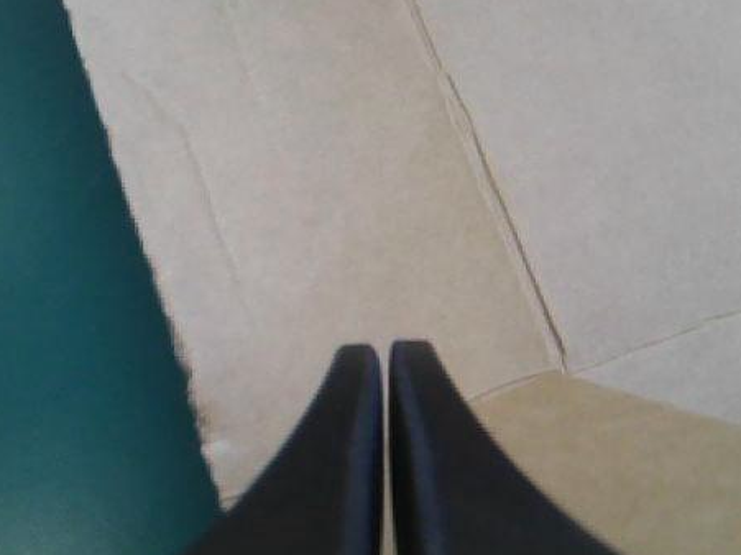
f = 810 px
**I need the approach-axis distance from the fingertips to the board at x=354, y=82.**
11.1 centimetres

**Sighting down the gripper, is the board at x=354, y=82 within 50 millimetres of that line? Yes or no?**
Yes

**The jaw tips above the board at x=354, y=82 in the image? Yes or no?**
No

